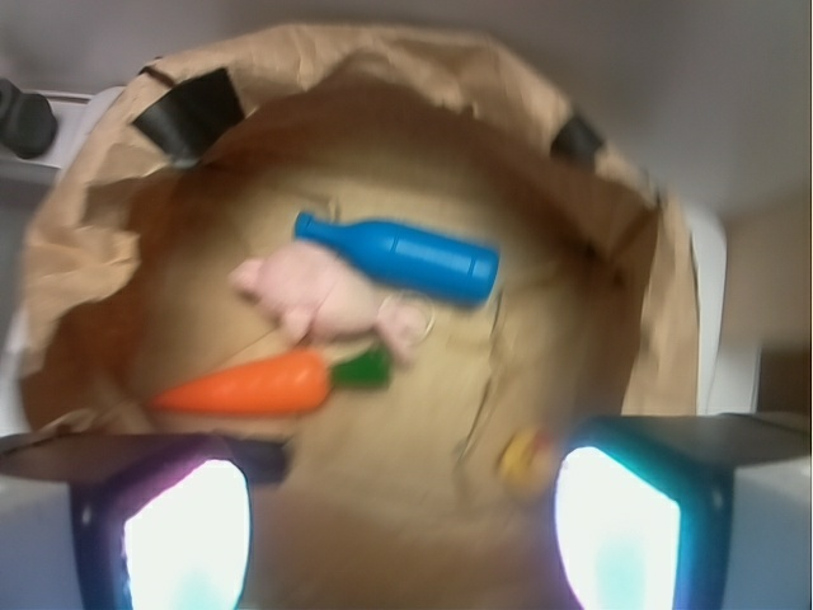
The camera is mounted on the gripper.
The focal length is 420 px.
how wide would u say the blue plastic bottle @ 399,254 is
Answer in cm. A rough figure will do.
I'd say 3 centimeters.
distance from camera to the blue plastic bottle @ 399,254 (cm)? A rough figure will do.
Looks like 22 centimeters.
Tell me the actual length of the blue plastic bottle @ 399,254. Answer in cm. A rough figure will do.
I'd put the blue plastic bottle @ 399,254 at 11 centimeters.
